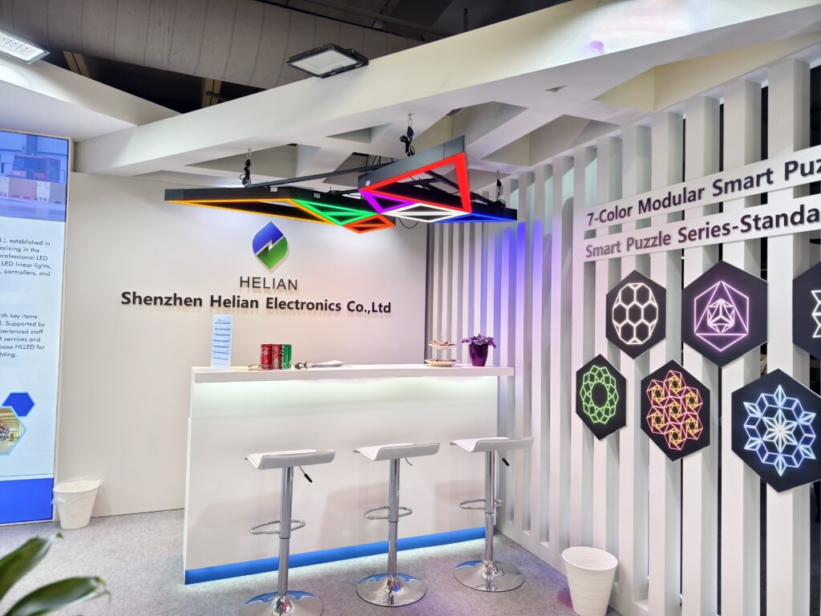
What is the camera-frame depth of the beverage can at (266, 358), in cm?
312.4
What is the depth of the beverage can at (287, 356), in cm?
319.6
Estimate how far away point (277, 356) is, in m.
3.13
